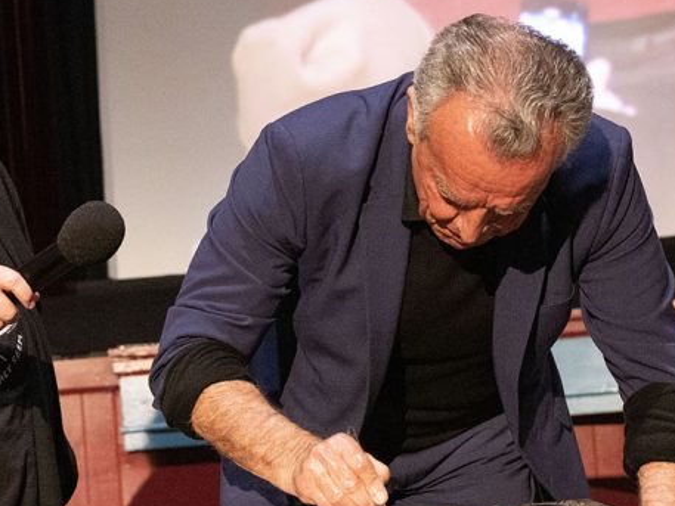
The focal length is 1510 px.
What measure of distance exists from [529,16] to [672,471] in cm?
282

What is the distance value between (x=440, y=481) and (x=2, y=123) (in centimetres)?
269

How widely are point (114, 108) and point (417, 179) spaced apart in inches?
112

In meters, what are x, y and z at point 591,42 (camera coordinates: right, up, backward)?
(0.75, 0.62, -4.49)

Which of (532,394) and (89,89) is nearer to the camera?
(532,394)

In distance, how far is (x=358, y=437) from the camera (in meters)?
2.01

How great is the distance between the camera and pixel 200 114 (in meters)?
4.60

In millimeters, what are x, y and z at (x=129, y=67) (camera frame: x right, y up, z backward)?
(-640, 572, -4630)

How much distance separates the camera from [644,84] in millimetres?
4482

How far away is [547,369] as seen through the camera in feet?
7.12

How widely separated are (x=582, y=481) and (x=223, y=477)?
50cm

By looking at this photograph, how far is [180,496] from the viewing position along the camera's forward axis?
4.39 meters

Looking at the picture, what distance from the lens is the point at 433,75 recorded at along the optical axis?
184cm

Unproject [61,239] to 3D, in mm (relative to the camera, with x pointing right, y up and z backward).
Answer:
(-317, 15, -1729)

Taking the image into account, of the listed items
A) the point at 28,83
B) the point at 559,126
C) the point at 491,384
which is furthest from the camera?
the point at 28,83

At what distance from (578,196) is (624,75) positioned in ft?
8.23

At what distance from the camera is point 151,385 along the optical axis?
1.95 metres

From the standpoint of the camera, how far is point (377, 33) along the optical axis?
450cm

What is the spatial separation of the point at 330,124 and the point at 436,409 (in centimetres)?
42

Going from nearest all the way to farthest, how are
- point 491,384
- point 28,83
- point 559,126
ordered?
point 559,126, point 491,384, point 28,83

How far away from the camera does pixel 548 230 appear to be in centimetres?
207

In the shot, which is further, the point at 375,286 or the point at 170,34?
the point at 170,34

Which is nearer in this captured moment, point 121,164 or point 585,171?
point 585,171
